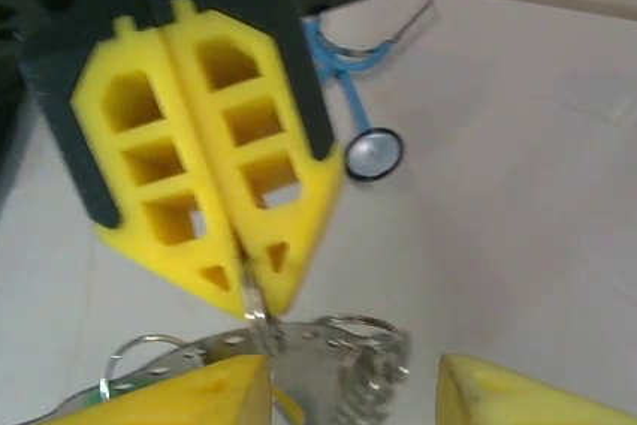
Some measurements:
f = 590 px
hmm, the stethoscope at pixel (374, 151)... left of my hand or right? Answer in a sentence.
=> The stethoscope at pixel (374, 151) is positioned to the gripper's right.
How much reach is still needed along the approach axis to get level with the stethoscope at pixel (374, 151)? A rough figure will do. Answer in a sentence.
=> Counting only the direction the gripper points, the stethoscope at pixel (374, 151) is ahead of the jaw tips by 0.31 meters.
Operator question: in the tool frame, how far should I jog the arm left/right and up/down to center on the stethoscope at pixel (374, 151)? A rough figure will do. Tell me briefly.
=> You'd move 0.02 meters right and 0.10 meters down.
